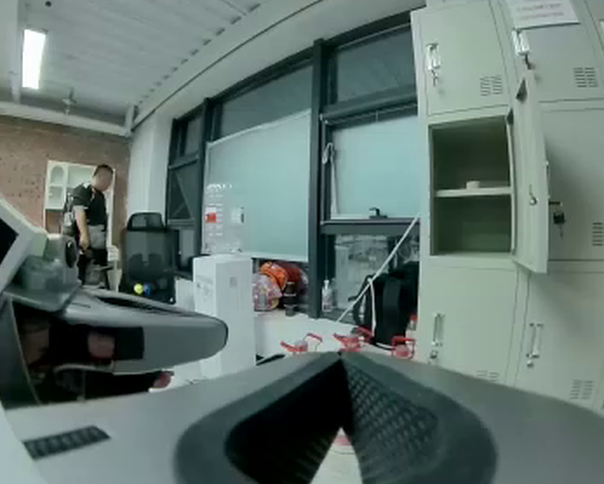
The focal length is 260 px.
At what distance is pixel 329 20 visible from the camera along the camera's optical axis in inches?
62.78

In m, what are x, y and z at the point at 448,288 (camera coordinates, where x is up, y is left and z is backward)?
(-0.144, -0.430, -0.703)

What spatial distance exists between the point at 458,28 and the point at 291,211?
167.6cm

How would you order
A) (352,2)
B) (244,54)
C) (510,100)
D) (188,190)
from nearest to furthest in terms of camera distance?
(510,100) → (352,2) → (244,54) → (188,190)

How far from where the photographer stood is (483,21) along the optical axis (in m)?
0.558

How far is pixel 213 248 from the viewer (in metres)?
1.667

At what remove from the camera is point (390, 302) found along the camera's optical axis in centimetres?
122.0

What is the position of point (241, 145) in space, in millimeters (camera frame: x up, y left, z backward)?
(966, 632, -2556)

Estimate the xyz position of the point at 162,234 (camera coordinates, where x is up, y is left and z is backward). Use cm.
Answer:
(5.9, 127.0, -230.7)

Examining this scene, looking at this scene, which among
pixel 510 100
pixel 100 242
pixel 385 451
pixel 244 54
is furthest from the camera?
pixel 100 242

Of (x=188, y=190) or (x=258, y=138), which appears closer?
(x=258, y=138)

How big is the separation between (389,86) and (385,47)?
34.3 centimetres

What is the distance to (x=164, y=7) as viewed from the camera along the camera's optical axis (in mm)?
1710

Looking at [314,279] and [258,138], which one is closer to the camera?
[314,279]

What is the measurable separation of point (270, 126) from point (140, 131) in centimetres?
280.7

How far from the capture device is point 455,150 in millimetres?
1005

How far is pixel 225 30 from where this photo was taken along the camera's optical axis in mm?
2071

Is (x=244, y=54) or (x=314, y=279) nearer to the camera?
(x=314, y=279)

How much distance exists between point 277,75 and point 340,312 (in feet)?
7.235

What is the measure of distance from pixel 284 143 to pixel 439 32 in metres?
1.621

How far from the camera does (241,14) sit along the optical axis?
187.0 centimetres

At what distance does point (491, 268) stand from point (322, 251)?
1.322 m

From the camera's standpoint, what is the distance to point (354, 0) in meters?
1.371
